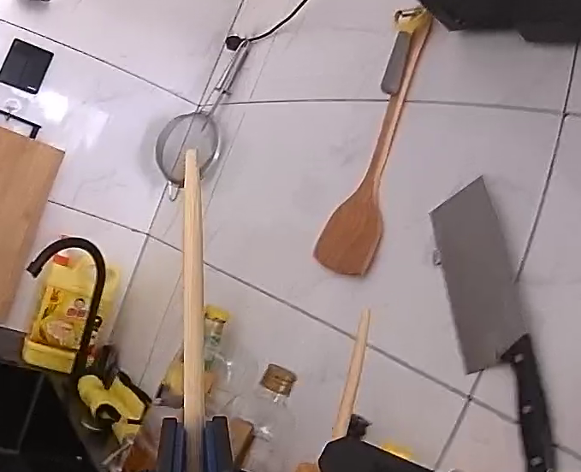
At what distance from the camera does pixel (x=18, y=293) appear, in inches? about 37.0 inches
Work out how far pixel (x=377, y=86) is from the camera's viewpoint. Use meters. about 0.711 meters
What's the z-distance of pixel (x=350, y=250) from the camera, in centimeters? about 64.1 centimeters
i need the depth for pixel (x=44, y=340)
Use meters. about 0.927 meters
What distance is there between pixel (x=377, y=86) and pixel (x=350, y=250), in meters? about 0.240 meters
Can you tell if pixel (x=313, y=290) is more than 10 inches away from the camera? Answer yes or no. yes
